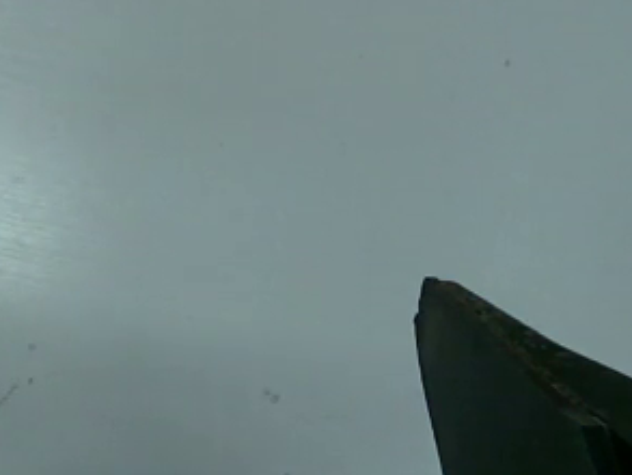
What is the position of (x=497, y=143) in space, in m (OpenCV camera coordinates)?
(0.096, -0.051, 0.467)

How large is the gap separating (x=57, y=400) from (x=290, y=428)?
0.371 ft

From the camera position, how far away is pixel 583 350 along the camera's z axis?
1.577ft

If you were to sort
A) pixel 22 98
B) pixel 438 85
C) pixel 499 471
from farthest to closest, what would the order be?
pixel 438 85 → pixel 22 98 → pixel 499 471

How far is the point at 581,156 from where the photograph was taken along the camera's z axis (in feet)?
1.596

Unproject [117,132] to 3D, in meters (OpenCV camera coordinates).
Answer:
(-0.094, -0.050, 0.393)

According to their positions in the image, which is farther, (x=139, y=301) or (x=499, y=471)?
(x=139, y=301)

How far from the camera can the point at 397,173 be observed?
44.5 cm

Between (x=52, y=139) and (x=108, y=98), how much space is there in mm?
33

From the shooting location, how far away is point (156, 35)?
1.318ft

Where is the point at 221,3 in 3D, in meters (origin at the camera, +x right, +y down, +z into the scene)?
(-0.047, -0.117, 0.415)

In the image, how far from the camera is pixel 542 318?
472mm

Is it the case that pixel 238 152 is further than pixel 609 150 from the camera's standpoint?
No

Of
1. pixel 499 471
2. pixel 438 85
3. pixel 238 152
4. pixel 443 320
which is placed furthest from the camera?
pixel 438 85

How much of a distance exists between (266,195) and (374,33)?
4.13 inches

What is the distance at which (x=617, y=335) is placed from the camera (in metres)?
0.489

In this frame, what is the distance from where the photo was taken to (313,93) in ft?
1.411

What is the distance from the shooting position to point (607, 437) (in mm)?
82

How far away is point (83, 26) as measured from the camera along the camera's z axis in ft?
1.276

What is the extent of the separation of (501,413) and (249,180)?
12.47 inches

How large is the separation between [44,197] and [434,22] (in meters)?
0.225

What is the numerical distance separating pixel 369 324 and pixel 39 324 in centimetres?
16.3
